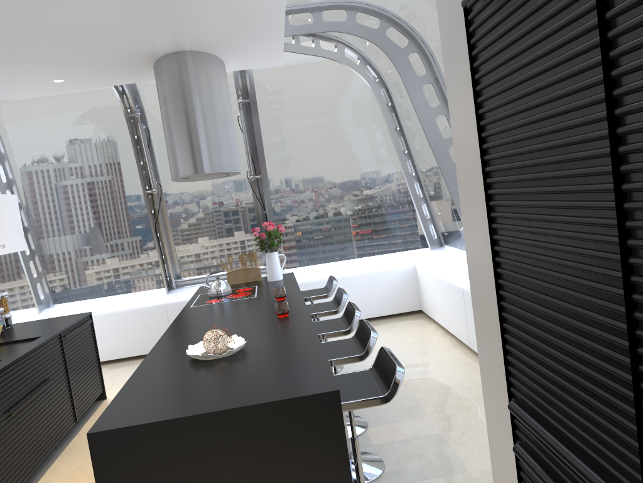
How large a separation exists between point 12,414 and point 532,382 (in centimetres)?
336

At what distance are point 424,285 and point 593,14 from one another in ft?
18.8

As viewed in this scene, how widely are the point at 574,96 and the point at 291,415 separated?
65.5 inches

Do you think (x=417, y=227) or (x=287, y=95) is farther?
(x=417, y=227)

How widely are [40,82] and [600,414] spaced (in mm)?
4889

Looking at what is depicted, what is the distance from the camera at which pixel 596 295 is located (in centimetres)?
106

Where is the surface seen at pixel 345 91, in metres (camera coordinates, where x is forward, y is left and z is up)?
(6.55, -0.28, 1.76)

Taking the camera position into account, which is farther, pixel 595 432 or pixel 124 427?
pixel 124 427

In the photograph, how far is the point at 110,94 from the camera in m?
6.10

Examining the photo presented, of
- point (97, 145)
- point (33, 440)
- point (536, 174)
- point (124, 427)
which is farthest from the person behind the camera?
point (97, 145)

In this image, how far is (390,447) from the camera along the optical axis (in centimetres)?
354

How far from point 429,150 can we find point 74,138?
401 cm

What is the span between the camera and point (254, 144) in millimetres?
6617

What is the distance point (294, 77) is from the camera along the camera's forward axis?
6.33m

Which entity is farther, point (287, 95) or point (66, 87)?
point (287, 95)

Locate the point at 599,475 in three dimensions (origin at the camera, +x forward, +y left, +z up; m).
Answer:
(1.11, -0.55, -0.47)

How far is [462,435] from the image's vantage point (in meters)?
3.57

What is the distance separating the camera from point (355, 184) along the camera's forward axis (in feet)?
22.9

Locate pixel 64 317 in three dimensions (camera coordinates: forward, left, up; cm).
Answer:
(512, 236, -70)

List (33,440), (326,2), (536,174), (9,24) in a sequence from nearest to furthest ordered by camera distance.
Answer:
(536,174)
(9,24)
(33,440)
(326,2)

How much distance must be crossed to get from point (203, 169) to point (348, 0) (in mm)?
1914

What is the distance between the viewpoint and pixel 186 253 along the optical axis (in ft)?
23.0

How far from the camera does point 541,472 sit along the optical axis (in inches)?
54.2
